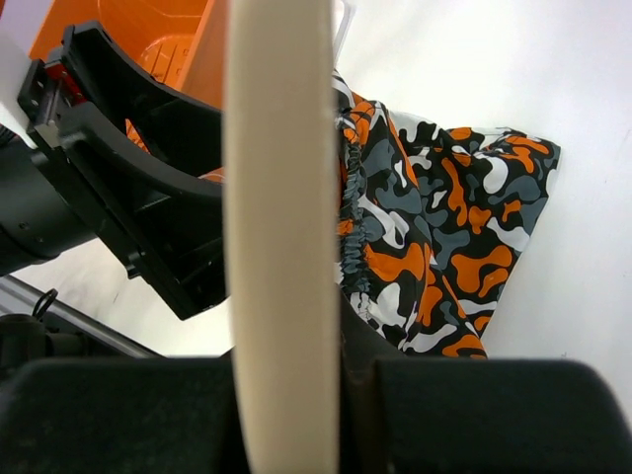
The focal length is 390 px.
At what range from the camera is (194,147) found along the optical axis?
0.248 m

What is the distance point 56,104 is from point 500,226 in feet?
1.393

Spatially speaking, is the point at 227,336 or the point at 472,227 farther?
the point at 227,336

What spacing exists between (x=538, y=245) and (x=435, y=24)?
0.341m

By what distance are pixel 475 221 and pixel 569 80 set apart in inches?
8.55

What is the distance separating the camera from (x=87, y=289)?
602 mm

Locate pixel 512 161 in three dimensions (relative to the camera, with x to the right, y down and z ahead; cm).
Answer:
(21.6, -9.0, 43.2)

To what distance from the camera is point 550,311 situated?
41.4 cm

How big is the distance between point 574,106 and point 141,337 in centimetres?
64.5

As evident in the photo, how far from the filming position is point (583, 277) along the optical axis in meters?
0.413

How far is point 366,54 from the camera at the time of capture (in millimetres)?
563

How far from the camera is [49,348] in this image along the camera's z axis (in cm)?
50.3

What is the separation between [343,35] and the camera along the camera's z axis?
22.82 inches

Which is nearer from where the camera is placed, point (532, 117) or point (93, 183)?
point (93, 183)

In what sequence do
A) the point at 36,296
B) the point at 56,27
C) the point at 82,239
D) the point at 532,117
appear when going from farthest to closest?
the point at 36,296
the point at 56,27
the point at 532,117
the point at 82,239

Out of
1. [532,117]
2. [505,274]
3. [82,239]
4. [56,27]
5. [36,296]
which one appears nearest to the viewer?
[82,239]

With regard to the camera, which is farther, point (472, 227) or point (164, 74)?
point (164, 74)

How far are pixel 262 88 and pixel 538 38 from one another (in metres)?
0.585

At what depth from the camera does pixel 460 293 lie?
43.0 centimetres

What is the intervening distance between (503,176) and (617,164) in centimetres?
13.0

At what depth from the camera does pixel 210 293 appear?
0.184 meters

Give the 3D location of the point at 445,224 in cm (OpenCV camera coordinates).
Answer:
(14.6, -1.9, 45.0)

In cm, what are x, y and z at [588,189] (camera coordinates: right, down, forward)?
(30.4, -5.9, 43.3)
